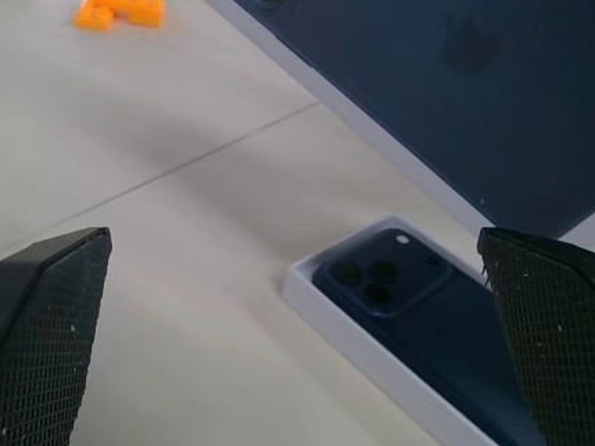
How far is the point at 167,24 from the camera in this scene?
0.528 meters

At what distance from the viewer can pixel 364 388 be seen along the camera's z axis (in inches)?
9.78

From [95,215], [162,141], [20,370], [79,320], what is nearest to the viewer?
[20,370]

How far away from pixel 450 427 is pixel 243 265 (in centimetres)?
12.2

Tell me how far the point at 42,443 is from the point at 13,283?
0.069 feet

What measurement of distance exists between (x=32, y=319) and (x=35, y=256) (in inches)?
0.51

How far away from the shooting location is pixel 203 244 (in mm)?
293

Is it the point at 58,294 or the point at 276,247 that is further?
the point at 276,247

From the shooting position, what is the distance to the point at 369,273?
0.279 m

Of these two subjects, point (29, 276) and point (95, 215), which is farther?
point (95, 215)

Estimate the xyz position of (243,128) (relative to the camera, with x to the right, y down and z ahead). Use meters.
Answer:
(-0.040, -0.070, 0.400)

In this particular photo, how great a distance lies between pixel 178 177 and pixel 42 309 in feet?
0.888

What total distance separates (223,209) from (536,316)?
247mm

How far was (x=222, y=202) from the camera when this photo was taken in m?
0.325

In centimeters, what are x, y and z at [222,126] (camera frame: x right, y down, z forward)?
(-5.5, -7.1, 39.5)

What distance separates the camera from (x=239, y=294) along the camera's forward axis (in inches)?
10.69

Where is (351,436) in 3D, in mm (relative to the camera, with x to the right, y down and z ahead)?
(21, 87, 227)

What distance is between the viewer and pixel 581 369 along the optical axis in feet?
0.250

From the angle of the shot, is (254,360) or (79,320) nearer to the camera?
(79,320)

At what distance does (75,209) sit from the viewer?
290mm

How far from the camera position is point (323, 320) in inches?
10.39

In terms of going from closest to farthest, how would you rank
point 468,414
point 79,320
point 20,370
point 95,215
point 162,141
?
point 20,370 → point 79,320 → point 468,414 → point 95,215 → point 162,141
